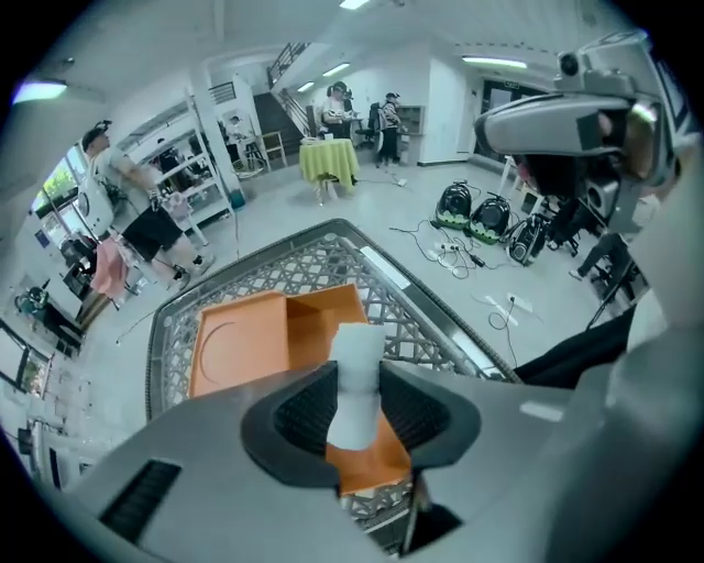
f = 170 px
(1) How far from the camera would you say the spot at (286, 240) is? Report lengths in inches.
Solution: 16.9 inches
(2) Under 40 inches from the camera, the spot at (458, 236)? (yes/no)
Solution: No
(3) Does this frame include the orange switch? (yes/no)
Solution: No
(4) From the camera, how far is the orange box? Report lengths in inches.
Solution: 6.9 inches
